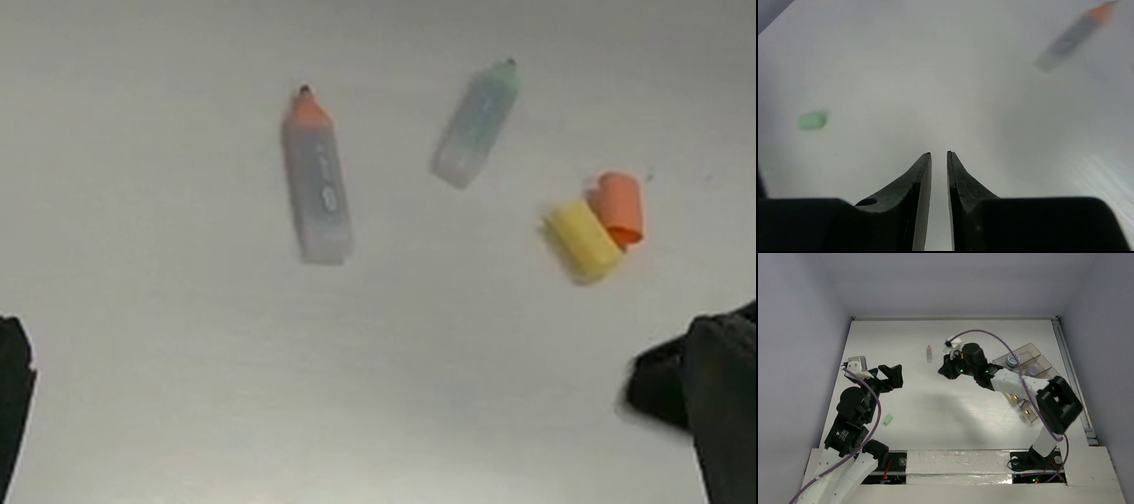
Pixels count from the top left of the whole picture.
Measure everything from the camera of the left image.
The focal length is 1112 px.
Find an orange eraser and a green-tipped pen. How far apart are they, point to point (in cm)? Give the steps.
Orange eraser: at (624, 205), depth ≈ 60.3 cm
Green-tipped pen: at (473, 123), depth ≈ 61.3 cm
Difference across the image ≈ 9.3 cm
Depth difference = 61.3 − 60.3 = 1.0 cm
Straight-line distance = √(difference across the image² + depth difference²) = √(9.3² + 1.0²) = 9.4 cm
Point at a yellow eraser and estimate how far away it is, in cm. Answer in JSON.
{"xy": [582, 239], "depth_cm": 57.9}
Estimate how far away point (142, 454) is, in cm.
44.3
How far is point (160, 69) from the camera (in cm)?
55.9
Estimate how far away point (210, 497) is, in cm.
44.3
